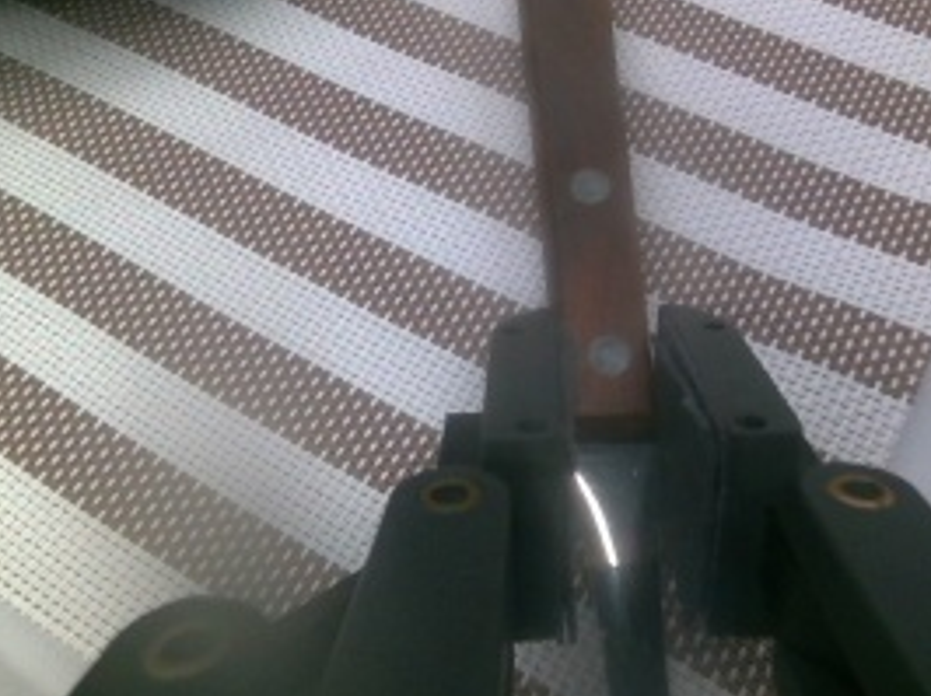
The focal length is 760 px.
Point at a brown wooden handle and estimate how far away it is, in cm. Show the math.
Location: (575, 141)
Opposite edges: (537, 179), (627, 168)
Size in the image = √((627 - 537)² + (179 - 168)²) = 91 px
Physical size ≈ 1.2 cm
Distance = focal length · physical size / size in the image = 760 · 1.2 / 91 = 10.0 cm
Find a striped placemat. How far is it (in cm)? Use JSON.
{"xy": [148, 264], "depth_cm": 12.1}
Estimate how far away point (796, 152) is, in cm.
12.5
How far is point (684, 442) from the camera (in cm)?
8.0
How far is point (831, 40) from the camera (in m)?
0.133
